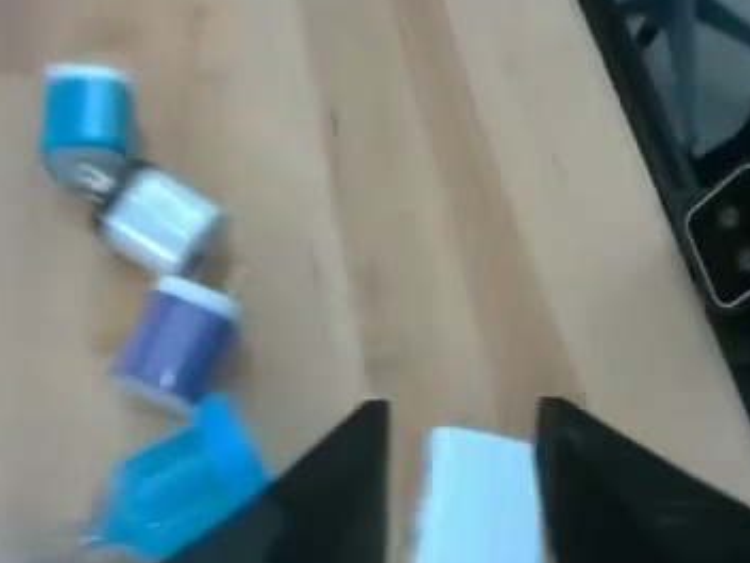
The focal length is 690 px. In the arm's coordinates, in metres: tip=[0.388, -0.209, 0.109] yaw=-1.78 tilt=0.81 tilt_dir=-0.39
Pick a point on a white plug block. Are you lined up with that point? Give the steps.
White plug block: at (478, 517)
Spot straight below the gripper: (366, 530)
Offset right in the image ~ 0.030 m
Offset up in the image ~ 0.001 m
Image right, in the arm's axes = (cos(yaw), sin(yaw)) = (cos(-1.78), sin(-1.78)) = (-0.208, -0.978)
Image up, in the arm's axes = (-sin(yaw), cos(yaw)) = (0.978, -0.208)
Move = offset right * image right + offset up * image up = 0.030 * (-0.208, -0.978) + 0.001 * (0.978, -0.208) = (-0.005, -0.030) m
Goal = tip + move = (0.388, -0.209) + (-0.005, -0.030) = (0.383, -0.239) m
Length of the move = sqrt((-0.005)**2 + (-0.030)**2) = 0.030 m
Lined up (within 0.02 m)? 0.030 >= 0.02, so no
